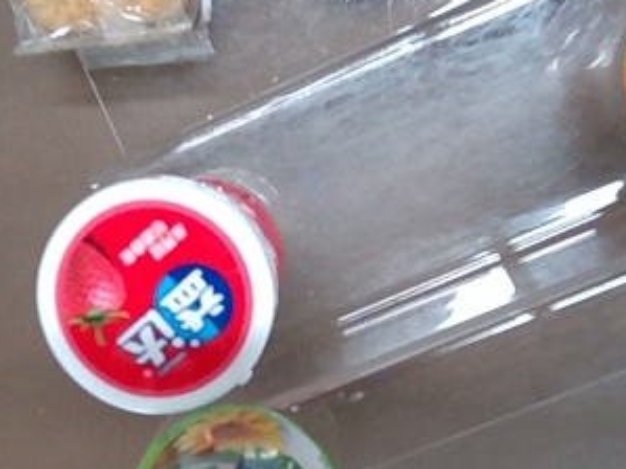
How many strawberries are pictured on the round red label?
Just one
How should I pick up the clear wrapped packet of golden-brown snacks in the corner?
Lift it gently by its wrapper so the snacks inside don't get crushed.
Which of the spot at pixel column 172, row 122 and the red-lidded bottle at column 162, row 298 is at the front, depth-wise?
red-lidded bottle at column 162, row 298
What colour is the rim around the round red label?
The rim is white.
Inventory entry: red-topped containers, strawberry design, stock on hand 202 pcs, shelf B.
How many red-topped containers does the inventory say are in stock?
202 pcs
